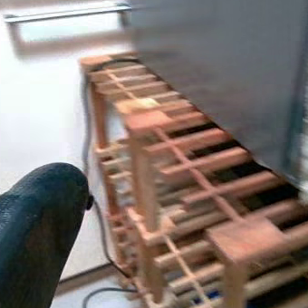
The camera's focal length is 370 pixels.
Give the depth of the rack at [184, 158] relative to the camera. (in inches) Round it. Around 15 in
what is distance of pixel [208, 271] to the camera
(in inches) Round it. Around 18 in
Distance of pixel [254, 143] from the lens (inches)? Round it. Around 13 in
